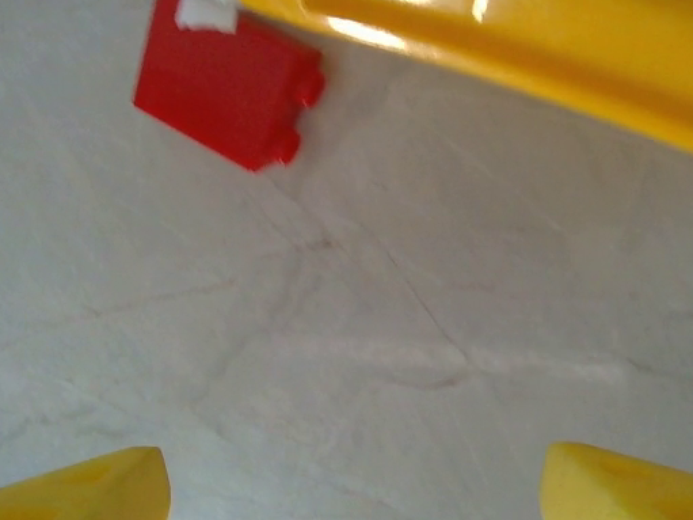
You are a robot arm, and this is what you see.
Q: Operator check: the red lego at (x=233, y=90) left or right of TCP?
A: Left.
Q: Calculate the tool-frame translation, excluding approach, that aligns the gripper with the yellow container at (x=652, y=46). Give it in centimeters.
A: Shift 4.4 cm right and 6.8 cm up.
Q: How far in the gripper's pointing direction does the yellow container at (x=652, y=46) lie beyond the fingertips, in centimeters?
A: Roughly 1.6 cm ahead of the tips.
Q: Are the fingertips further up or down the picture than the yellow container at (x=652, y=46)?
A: In the picture, the fingertips appear further down.
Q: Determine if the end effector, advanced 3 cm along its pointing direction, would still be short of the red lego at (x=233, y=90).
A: Yes.
